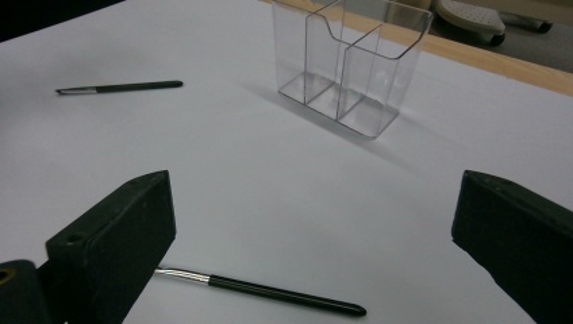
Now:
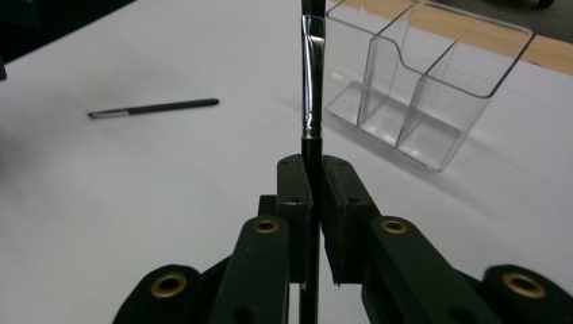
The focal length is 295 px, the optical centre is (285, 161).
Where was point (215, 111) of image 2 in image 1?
[179, 92]
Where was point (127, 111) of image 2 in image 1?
[95, 89]
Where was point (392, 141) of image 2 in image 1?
[333, 115]
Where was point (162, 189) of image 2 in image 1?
[121, 152]
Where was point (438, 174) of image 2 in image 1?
[372, 141]
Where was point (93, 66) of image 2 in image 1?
[67, 55]
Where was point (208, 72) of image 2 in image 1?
[176, 61]
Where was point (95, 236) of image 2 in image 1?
[50, 190]
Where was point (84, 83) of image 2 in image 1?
[56, 67]
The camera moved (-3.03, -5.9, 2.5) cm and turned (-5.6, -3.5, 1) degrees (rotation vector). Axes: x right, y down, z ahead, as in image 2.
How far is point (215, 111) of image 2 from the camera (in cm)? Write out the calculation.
Match in image 1: (179, 92)
Lens distortion: small
Without the rotation = (179, 92) rotated by (5.6, 3.5, -1) degrees = (195, 64)
Disparity in y = 64 − 111 = -47 px
Pixels from centre = 64 − 161 = -97 px
Depth = (focal length × move down − pixels from centre × move ahead) / disparity = (295 × (-5.9) − (-97) × 2.5) / (-47) = (-1740.5 − (-242.5)) / (-47) = -1498 / (-47) = 31.9 cm
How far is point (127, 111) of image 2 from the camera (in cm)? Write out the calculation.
Match in image 1: (95, 89)
Lens distortion: small
Without the rotation = (95, 89) rotated by (5.6, 3.5, -1) degrees = (113, 64)
Disparity in y = 64 − 111 = -47 px
Pixels from centre = 64 − 161 = -97 px
Depth = (focal length × move down − pixels from centre × move ahead) / disparity = (295 × (-5.9) − (-97) × 2.5) / (-47) = (-1740.5 − (-242.5)) / (-47) = -1498 / (-47) = 31.9 cm
